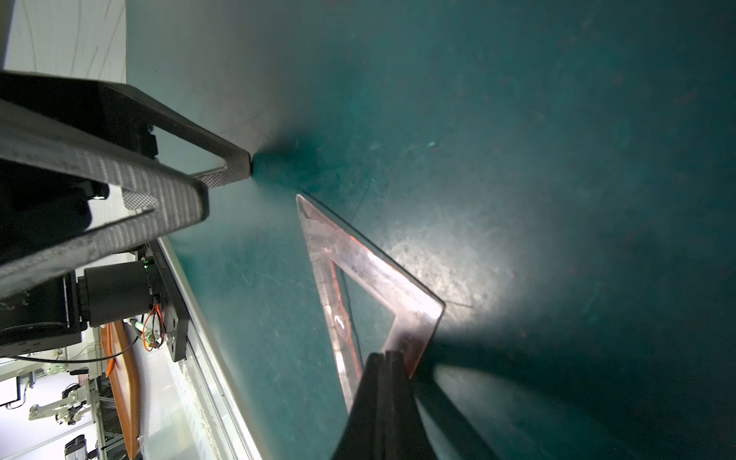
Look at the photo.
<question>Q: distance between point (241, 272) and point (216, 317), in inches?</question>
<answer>Approximately 2.7 in.</answer>
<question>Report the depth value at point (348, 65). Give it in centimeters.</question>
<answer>Approximately 11.1 cm.</answer>
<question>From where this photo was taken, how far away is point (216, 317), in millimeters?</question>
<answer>Approximately 223 mm.</answer>
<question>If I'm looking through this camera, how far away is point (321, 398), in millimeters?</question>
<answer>Approximately 135 mm.</answer>
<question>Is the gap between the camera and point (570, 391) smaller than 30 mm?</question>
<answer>No.</answer>
